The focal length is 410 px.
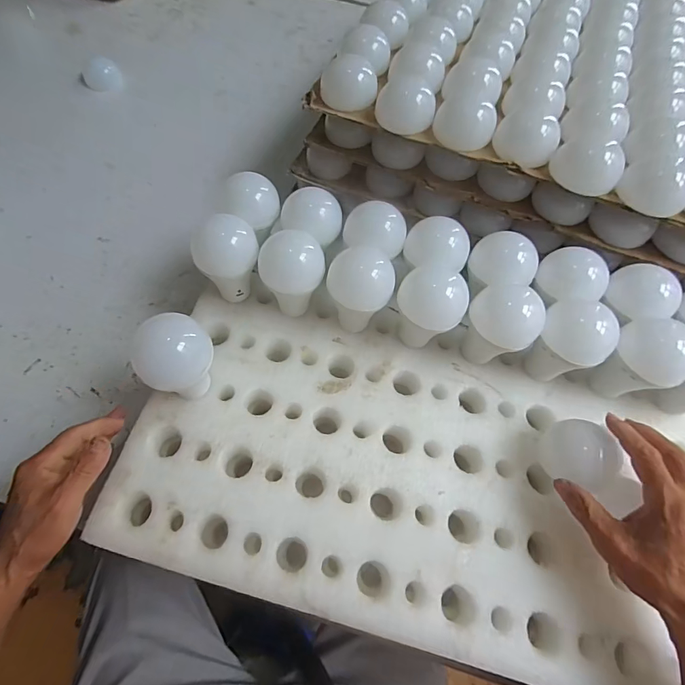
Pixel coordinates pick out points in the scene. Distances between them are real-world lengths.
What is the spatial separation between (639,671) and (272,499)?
316 millimetres

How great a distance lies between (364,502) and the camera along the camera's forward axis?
37.3cm

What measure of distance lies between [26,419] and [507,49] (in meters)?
0.718

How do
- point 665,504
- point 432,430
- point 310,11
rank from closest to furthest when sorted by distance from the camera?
point 665,504
point 432,430
point 310,11

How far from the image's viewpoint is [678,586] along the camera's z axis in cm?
30.2

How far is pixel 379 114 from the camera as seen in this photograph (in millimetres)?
468

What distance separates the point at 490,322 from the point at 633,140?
0.276 metres

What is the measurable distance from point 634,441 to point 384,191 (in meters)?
0.390

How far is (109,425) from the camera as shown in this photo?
1.226 ft

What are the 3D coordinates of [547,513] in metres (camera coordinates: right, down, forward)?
(0.185, 0.155, 0.391)

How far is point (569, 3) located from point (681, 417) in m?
0.578

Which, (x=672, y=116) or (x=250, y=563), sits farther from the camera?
(x=672, y=116)

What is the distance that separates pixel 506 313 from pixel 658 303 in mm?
161

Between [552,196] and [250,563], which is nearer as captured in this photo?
[250,563]

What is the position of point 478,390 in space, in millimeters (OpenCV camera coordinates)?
(142, 50, 444)

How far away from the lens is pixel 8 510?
0.301 metres

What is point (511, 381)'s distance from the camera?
1.492 ft

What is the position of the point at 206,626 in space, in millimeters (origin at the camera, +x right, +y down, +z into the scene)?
(-172, 356, 517)

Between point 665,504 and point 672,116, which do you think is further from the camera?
point 672,116

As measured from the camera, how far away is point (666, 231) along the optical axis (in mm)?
471

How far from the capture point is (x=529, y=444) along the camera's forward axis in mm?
419

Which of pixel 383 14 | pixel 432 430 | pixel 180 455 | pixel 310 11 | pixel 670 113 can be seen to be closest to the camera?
pixel 180 455

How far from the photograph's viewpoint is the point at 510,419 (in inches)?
17.02
